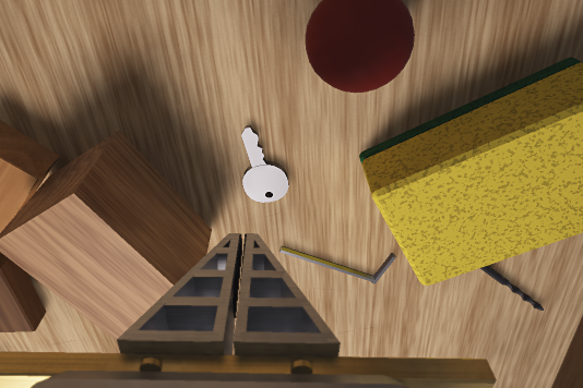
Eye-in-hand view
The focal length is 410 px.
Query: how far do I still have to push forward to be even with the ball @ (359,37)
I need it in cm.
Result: 2.5 centimeters
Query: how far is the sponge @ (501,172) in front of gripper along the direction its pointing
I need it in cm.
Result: 2.9 centimeters
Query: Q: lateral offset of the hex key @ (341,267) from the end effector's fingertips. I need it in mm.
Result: Right 50 millimeters
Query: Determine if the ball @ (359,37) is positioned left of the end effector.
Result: No
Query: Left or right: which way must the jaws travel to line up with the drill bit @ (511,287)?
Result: Right
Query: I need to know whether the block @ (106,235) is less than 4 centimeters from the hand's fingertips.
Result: No
